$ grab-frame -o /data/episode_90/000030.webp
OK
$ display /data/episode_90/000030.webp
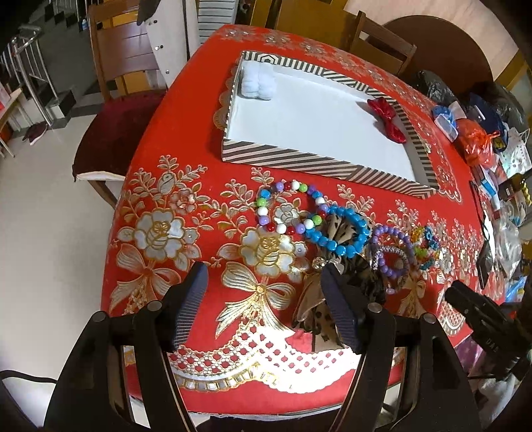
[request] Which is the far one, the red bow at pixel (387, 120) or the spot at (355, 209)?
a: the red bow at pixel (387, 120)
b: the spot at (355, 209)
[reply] a
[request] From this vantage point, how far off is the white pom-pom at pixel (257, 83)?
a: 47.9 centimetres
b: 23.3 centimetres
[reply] b
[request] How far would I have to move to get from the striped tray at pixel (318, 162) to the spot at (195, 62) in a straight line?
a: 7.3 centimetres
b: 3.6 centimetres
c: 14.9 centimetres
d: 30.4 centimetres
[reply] d
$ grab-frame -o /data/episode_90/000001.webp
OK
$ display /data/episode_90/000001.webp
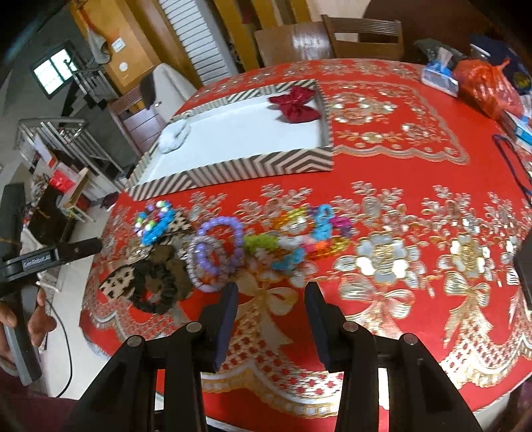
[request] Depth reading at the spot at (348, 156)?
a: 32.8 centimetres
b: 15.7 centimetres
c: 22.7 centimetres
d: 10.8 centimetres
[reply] c
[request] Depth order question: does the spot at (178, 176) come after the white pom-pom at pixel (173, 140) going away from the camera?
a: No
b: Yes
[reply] a
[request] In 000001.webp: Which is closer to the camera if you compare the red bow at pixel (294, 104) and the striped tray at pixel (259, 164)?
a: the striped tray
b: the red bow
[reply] a
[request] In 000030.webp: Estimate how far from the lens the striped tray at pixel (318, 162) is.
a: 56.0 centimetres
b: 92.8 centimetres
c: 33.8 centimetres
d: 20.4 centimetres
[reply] d
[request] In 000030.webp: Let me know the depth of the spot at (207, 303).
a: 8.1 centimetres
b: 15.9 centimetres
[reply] b
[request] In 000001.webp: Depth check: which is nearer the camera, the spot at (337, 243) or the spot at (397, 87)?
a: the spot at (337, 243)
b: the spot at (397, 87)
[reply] a
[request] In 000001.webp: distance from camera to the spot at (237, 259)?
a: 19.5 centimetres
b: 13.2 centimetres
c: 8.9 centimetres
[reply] a
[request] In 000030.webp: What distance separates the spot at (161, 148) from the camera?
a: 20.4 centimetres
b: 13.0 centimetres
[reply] a
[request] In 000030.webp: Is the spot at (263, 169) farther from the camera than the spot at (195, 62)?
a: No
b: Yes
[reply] a
